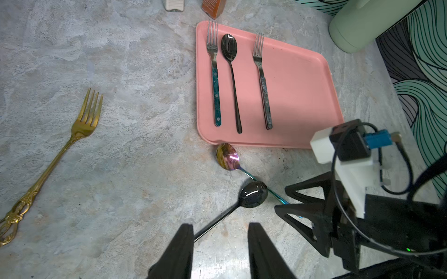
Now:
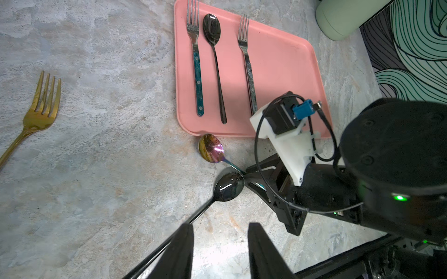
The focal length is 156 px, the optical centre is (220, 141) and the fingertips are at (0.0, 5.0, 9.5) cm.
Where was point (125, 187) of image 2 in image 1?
[151, 189]
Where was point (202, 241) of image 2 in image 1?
[218, 245]
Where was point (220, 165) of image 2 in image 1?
[236, 173]
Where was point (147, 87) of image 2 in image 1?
[171, 100]
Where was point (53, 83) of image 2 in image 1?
[97, 97]
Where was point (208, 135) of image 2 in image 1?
[225, 144]
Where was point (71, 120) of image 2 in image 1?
[108, 129]
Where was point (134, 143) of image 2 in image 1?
[159, 150]
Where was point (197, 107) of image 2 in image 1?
[215, 118]
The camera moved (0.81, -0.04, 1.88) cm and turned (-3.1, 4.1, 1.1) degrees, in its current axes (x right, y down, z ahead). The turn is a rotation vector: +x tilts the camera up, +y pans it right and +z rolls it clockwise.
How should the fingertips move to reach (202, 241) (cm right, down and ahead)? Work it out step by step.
Match in image 1: (218, 245)
Lens distortion: small
Corrected for the turn = (218, 245) rotated by (3.1, -4.1, -1.1) degrees = (209, 234)
Parallax in x = 209 − 202 = 7 px, too small to triangulate
Depth ≈ 23.0 cm
Right of the camera ≈ -2.7 cm
Down from the camera ≈ 13.9 cm
Offset = (right, down, depth) − fingertips = (-2.7, 13.9, 23.0) − (0.0, 5.0, 9.5) = (-2.7, 8.9, 13.5) cm
Is that point where the fingertips would close? no
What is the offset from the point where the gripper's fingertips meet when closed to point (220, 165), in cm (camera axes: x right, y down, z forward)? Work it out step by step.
Match in image 1: (236, 173)
Lens distortion: small
Corrected for the turn = (236, 173) rotated by (3.1, -4.1, -1.1) degrees = (225, 164)
Parallax in x = 225 − 220 = 5 px, too small to triangulate
Depth ≈ 26.8 cm
Right of the camera = (x − centre x) × depth ÷ focal length = (220 − 220) × 26.8 ÷ 156 = 0.0 cm
Down from the camera = (y − centre y) × depth ÷ focal length = (165 − 141) × 26.8 ÷ 156 = 4.1 cm
Offset = (right, down, depth) − fingertips = (0.0, 4.1, 26.8) − (0.0, 5.0, 9.5) = (0.0, -0.9, 17.3) cm
Is that point where the fingertips would close? no
